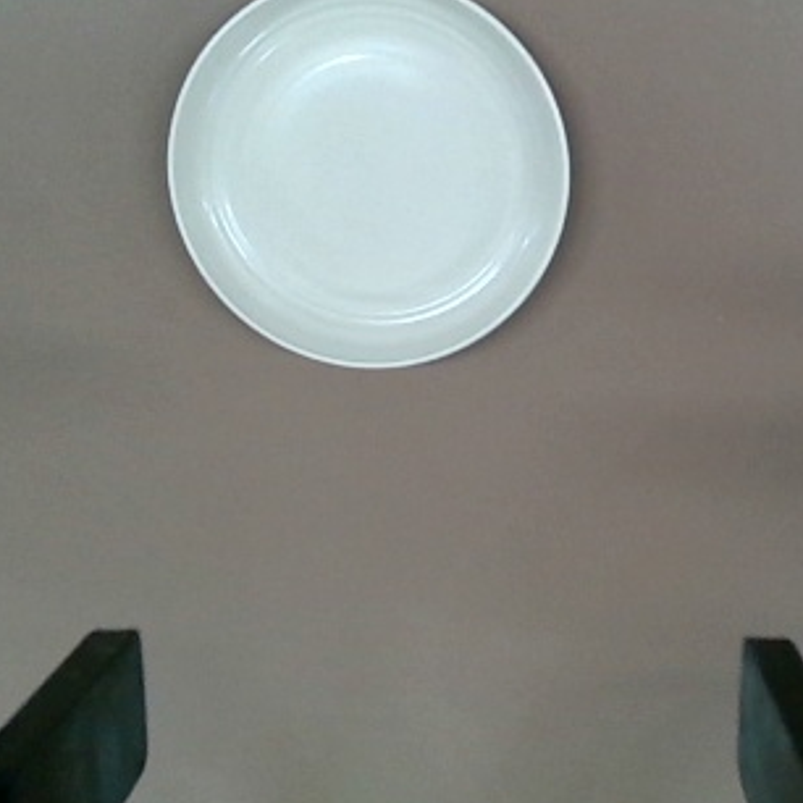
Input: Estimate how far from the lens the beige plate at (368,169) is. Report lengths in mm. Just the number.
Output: 524
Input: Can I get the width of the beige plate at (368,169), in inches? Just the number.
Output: 7.9
